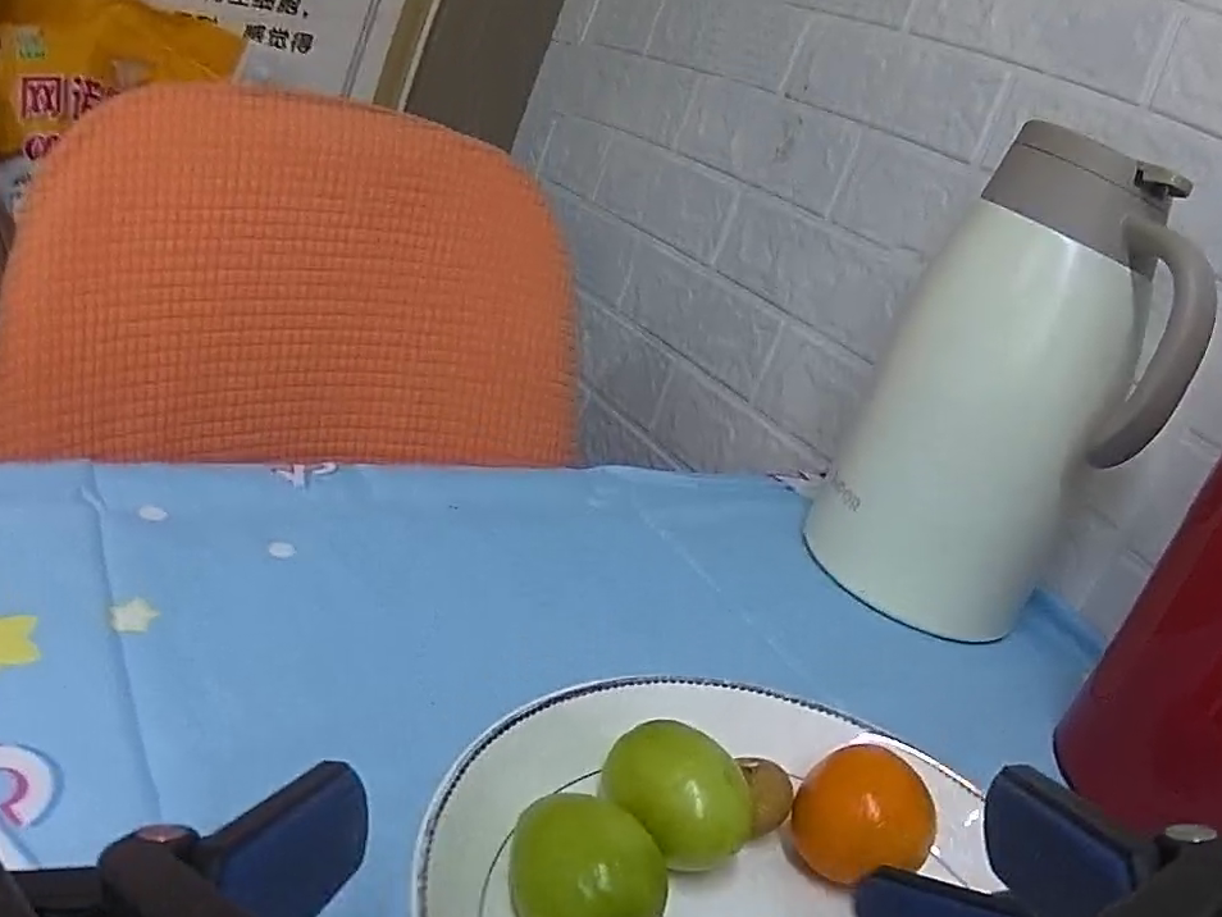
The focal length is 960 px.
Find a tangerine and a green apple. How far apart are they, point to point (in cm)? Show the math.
Tangerine: at (862, 813), depth ≈ 26.2 cm
Green apple: at (586, 866), depth ≈ 21.1 cm
Difference in the image plane ≈ 7.4 cm
Depth difference = 26.2 - 21.1 = 5.1 cm
Total distance = √(difference in the image plane² + depth difference²) = √(7.4² + 5.1²) = 9.0 cm
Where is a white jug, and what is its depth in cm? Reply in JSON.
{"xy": [1006, 374], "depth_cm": 42.1}
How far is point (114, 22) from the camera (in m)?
0.650
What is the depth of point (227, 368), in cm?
46.1
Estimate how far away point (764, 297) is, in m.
0.699
